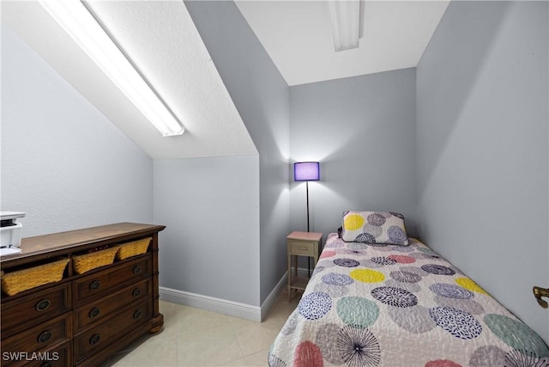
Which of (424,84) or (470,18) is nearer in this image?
(470,18)

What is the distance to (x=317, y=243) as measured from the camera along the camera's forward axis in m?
2.22

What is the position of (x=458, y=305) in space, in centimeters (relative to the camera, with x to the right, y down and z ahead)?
(86, 57, 101)

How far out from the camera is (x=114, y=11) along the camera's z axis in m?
1.20

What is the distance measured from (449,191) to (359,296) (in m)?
1.17

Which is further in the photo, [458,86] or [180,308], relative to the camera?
[180,308]

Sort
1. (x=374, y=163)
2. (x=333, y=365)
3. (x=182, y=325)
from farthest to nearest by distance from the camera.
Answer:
(x=374, y=163), (x=182, y=325), (x=333, y=365)

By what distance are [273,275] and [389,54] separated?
2.55 m

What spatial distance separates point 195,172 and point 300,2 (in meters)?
1.66

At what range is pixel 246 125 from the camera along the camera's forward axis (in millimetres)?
1746

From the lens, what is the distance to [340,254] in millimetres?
1729

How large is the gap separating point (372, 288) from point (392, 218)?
117cm

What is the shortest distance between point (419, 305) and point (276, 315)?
1.35 m

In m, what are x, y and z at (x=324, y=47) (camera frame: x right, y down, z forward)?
(0.49, -1.31, 2.08)

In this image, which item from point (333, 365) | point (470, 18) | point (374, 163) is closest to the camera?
point (333, 365)

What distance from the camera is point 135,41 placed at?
133 cm

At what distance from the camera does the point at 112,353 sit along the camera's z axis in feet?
4.87

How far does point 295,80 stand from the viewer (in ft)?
8.98

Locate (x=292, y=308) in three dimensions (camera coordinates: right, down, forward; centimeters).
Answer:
(18, 122, 211)

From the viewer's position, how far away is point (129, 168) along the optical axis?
6.87ft

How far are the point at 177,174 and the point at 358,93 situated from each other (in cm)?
228

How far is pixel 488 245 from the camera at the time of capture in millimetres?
1186
